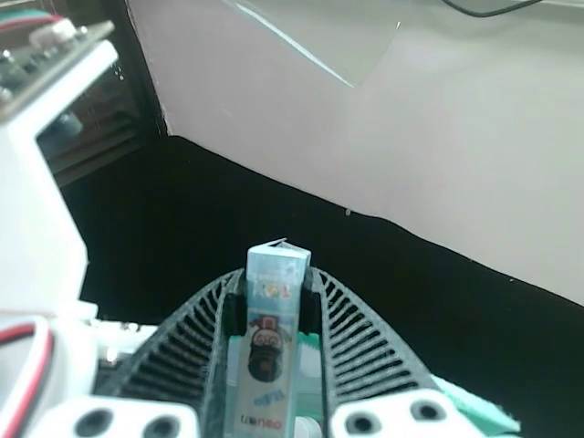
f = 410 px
distance camera the small blue box at (272,311)
Report lengths in cm.

13.0 centimetres

Find the difference in distance from the camera, the point at (363,275) versus the point at (567,157). Report lengths in cm.

9.9 centimetres

How far into the scene is the point at (484,275), counting from the camera, in cm?

50.0 centimetres

Camera distance of the point at (542,179), in cm?

44.2 centimetres

